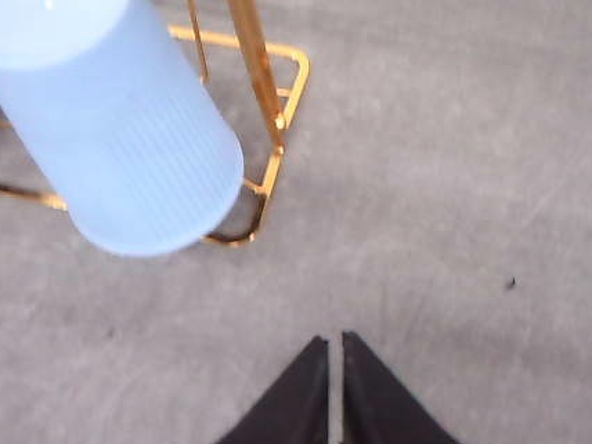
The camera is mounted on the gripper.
Looking through the camera, the point at <385, 246> is about 12.4 inches away.
The point at <62, 316> lies at roughly 12.5 inches from the camera.
From the viewpoint of this photo, the point at <429, 216> is 12.6 inches away.
The camera depth at the point at <46, 216> is 13.5 inches.
The camera is separated from the point at <310, 285> by 12.2 inches.
Measured point to point, the point at <429, 216> and the point at <385, 246> are 1.1 inches apart.
